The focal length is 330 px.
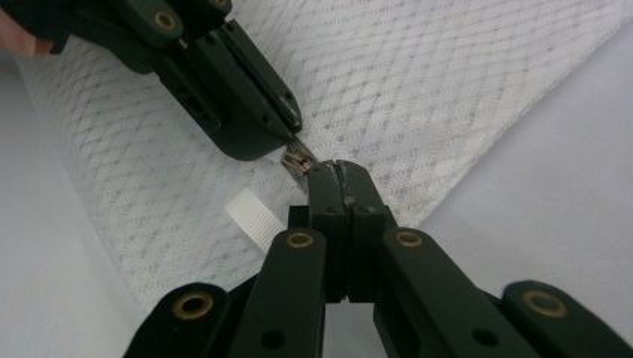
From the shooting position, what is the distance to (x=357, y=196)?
80mm

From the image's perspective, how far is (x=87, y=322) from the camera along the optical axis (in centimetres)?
11.6

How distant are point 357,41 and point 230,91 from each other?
0.068 meters

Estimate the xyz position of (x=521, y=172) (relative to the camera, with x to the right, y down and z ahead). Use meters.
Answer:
(0.068, -0.002, 0.106)

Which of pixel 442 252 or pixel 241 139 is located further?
pixel 241 139

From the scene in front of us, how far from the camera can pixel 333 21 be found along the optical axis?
14.3cm

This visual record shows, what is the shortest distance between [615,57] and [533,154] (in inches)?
1.87

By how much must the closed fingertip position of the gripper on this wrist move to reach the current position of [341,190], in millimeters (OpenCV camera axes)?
(-2, -4, -29)

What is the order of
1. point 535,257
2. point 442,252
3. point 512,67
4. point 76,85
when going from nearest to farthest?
1. point 442,252
2. point 535,257
3. point 512,67
4. point 76,85

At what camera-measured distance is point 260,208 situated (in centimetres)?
10.1

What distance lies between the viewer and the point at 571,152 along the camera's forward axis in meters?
0.105

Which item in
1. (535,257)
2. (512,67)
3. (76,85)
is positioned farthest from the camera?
(76,85)

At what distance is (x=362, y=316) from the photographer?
0.100 meters

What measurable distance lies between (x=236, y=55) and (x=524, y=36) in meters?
0.107

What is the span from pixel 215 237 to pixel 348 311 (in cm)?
4.9

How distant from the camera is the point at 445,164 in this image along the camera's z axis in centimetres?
11.1

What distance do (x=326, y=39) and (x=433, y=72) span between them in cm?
4.8

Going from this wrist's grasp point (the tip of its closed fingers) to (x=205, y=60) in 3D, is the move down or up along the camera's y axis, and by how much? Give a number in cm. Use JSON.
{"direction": "up", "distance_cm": 4.0}

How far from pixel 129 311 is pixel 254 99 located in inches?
3.42

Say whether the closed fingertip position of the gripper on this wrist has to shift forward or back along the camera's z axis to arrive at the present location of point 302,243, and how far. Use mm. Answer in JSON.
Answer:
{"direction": "back", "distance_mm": 44}

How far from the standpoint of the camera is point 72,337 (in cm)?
11.5

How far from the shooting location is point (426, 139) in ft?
0.378

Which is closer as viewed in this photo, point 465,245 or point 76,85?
point 465,245

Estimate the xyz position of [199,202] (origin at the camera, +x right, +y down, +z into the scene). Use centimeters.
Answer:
(-4.5, 0.9, 12.5)

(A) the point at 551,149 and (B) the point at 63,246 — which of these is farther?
(B) the point at 63,246

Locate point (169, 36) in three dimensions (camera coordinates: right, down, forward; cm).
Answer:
(-3.9, -3.7, 8.5)

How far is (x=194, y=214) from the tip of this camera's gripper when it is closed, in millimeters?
57
